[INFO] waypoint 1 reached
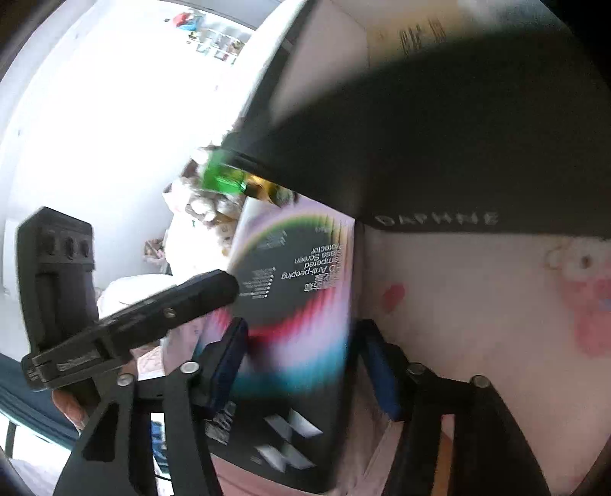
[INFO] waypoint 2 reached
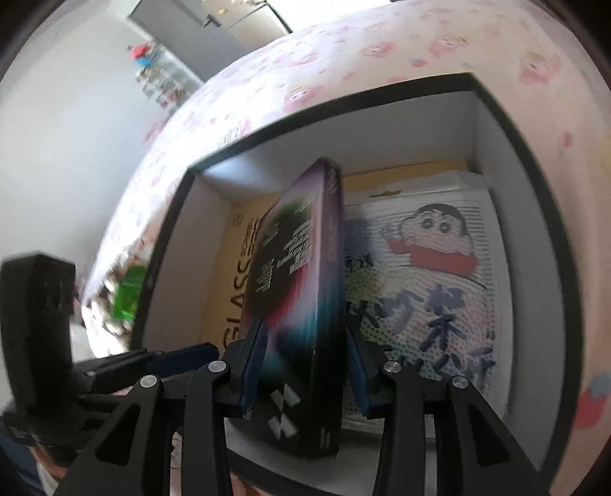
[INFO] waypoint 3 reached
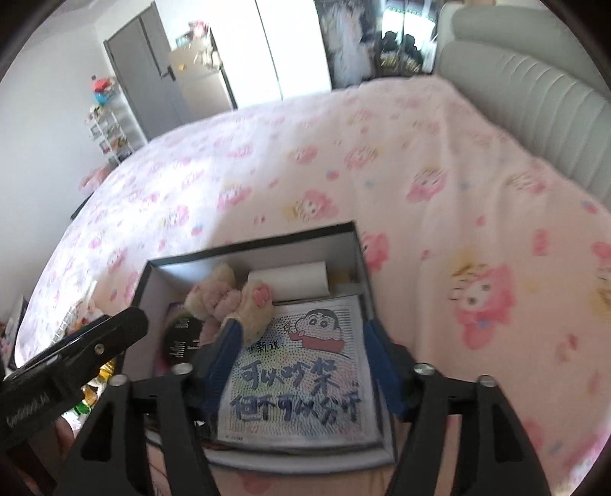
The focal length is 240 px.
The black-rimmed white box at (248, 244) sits 273 mm from the camera.
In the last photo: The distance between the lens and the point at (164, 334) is 284 mm.
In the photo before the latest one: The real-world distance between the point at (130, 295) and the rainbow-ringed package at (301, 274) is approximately 317 mm.
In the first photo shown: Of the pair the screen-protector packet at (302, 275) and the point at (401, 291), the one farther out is the screen-protector packet at (302, 275).
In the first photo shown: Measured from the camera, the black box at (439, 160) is 58 mm away.
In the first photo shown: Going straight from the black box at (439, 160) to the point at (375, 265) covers 80 mm.
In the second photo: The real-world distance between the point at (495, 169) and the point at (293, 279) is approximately 173 mm.
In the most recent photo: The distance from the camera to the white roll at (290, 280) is 282 mm.
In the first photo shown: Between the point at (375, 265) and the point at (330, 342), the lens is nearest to the point at (330, 342).
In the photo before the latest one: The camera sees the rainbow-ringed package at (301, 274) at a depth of 128 mm.
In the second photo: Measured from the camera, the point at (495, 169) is 126 mm away.
